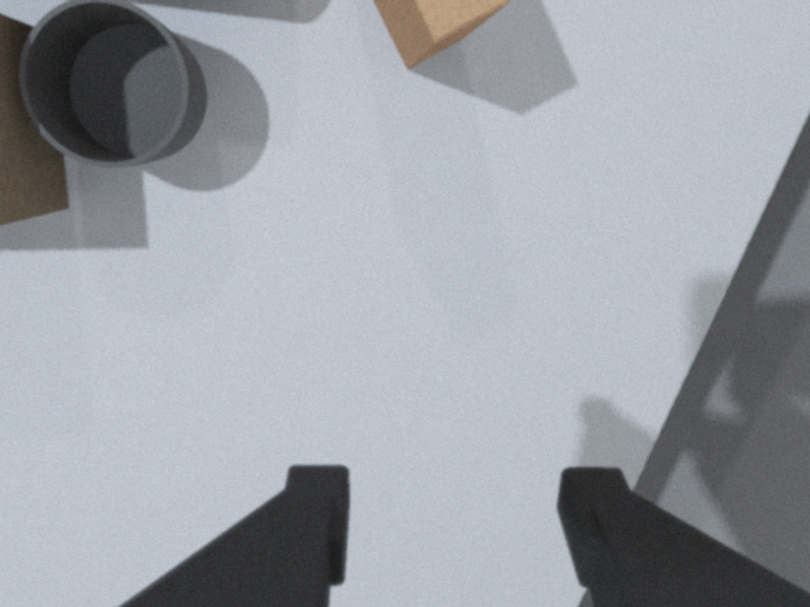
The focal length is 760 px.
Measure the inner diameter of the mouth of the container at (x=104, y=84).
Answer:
4.3 cm
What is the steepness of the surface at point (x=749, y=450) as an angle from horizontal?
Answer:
90 deg
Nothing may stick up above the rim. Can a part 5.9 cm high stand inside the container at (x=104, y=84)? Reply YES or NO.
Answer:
NO
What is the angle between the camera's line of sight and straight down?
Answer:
13 deg
